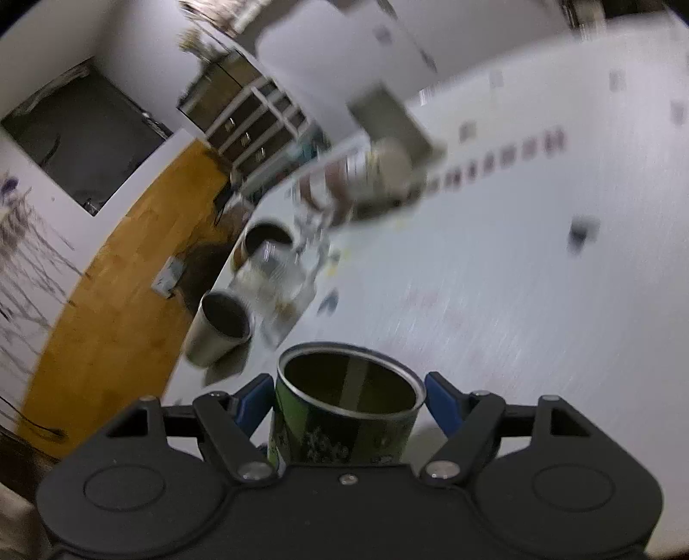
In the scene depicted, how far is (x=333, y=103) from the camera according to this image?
1151 mm

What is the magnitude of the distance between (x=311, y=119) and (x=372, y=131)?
1.010 metres

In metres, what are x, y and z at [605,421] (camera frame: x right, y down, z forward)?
(0.132, 0.064, 0.119)

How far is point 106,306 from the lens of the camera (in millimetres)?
941

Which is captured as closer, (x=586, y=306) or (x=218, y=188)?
(x=586, y=306)

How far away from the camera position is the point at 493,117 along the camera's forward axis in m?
0.341

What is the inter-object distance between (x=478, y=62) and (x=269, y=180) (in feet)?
3.060

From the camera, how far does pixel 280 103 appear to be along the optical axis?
107.7 centimetres

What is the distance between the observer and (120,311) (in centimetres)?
98.1

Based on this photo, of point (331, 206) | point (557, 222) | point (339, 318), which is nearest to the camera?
point (557, 222)

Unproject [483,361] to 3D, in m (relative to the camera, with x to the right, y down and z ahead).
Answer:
(0.085, 0.040, 0.193)

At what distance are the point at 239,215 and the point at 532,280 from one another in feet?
4.259

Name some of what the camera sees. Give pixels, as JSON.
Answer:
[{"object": "cup", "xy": [349, 414]}]

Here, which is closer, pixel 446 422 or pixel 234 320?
pixel 446 422

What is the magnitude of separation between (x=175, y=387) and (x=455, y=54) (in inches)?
51.74

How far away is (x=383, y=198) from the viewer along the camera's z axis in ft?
1.228

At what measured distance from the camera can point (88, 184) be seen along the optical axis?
0.964m

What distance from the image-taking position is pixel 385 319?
274 millimetres
